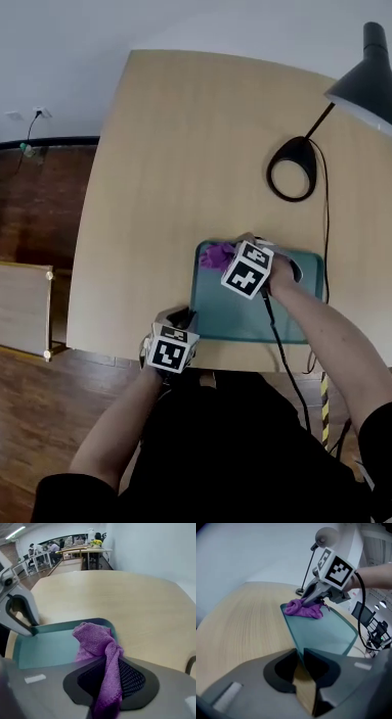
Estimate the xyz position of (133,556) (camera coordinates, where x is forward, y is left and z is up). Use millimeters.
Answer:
(801, -499, 1029)

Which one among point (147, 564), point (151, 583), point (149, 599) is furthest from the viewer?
point (147, 564)

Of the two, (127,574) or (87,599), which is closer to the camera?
(87,599)

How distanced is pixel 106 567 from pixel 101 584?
2.39m

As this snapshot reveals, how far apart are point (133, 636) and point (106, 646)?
0.07 meters

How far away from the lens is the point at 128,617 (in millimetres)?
176

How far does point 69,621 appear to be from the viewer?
0.539ft

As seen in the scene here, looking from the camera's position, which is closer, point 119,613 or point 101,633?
point 101,633

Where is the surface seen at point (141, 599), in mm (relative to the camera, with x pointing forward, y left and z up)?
(211, -147, 77)

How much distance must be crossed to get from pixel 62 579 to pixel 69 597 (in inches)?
5.90

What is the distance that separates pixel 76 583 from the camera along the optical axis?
0.27 m

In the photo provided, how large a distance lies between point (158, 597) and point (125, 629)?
219 mm

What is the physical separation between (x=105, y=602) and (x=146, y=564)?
946mm

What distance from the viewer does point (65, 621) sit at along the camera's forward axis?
180mm

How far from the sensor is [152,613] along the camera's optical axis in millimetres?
175

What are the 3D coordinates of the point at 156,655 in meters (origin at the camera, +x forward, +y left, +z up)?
(0.117, -0.126, -0.080)

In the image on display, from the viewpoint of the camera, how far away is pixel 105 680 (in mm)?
91

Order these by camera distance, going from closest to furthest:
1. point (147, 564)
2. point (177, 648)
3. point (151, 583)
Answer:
point (177, 648) → point (151, 583) → point (147, 564)

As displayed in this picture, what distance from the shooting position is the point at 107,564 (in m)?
2.13

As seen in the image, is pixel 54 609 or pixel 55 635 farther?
pixel 54 609

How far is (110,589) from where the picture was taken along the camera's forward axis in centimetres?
24.3

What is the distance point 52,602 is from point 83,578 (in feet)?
0.56

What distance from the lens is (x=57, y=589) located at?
0.26 meters
